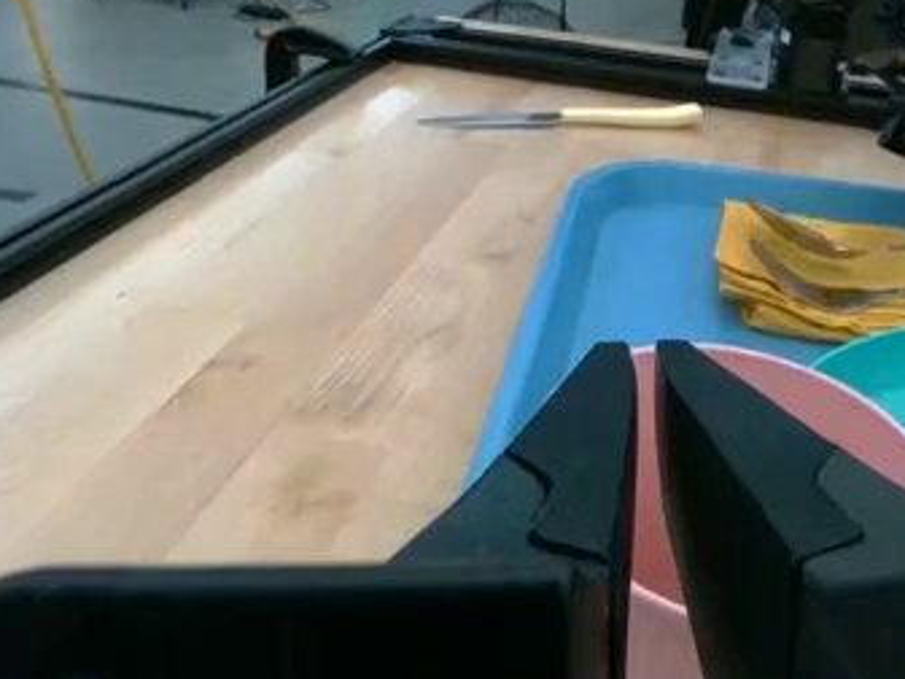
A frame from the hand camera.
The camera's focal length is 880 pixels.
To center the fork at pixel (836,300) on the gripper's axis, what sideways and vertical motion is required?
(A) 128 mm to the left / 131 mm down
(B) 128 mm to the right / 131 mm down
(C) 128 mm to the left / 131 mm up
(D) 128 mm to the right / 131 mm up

B

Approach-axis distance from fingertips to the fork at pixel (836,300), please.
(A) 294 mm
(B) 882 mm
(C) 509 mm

A

